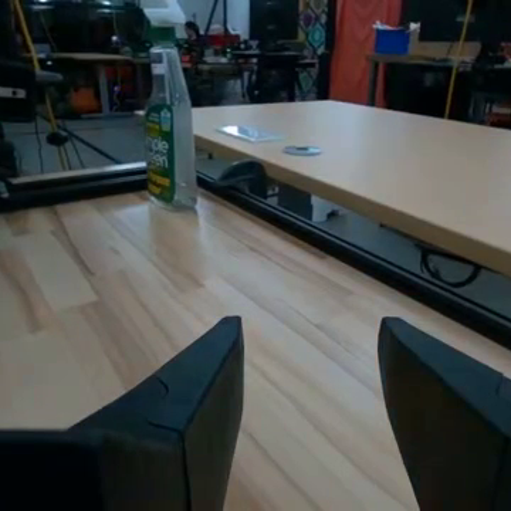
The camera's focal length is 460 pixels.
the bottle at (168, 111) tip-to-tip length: 213 mm
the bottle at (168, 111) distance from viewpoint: 598 mm
